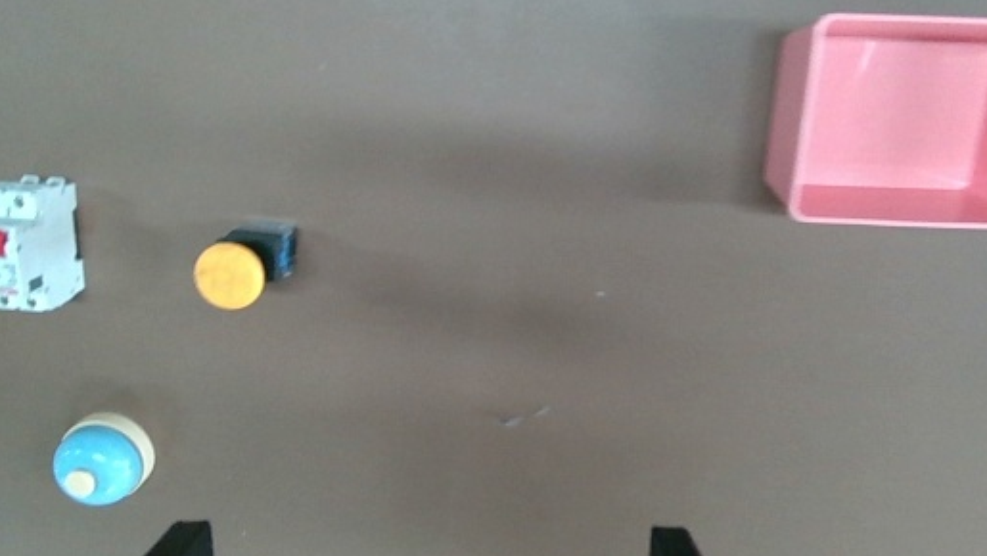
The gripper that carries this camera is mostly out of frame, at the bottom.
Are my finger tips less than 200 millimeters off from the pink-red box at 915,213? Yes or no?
No.
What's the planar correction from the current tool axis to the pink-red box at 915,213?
258 millimeters right, 64 millimeters up.
